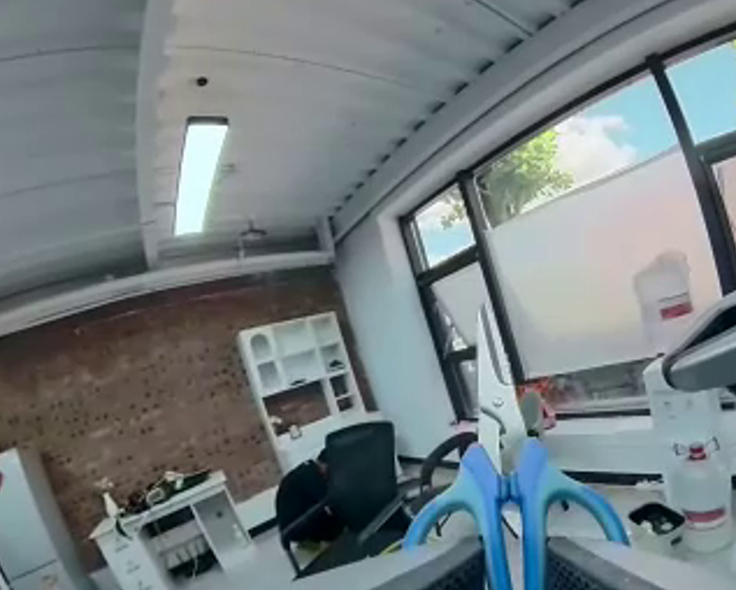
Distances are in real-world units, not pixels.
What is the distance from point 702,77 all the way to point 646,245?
120.2cm

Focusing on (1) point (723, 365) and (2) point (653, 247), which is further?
(2) point (653, 247)

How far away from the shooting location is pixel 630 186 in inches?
76.60

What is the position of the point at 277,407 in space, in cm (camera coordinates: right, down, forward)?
(-106.5, 122.0, 404.1)

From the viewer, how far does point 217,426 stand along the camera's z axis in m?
3.78

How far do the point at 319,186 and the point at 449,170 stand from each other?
1.31 meters

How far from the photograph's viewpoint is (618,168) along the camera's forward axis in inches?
78.78

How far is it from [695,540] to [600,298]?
5.888 ft

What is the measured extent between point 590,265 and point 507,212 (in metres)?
0.92

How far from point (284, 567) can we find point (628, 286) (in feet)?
11.62

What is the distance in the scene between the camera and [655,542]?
0.93 m

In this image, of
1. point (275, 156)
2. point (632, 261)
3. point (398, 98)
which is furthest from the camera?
point (275, 156)

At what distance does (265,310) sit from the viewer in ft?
14.42

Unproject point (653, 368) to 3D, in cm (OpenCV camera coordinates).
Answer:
(143.9, 33.6, 136.7)

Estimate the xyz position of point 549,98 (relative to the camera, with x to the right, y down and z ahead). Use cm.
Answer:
(114.5, -146.5, 219.1)

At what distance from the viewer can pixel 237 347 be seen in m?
4.13

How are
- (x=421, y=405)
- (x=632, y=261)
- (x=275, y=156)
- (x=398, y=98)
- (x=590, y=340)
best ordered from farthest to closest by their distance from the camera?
(x=421, y=405) → (x=275, y=156) → (x=398, y=98) → (x=590, y=340) → (x=632, y=261)

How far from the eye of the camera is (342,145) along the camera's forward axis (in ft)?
10.16

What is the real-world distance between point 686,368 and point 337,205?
430.8 cm

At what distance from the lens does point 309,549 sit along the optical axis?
269.5 cm

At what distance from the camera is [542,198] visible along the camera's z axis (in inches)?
101.64

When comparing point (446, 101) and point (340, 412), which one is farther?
point (340, 412)
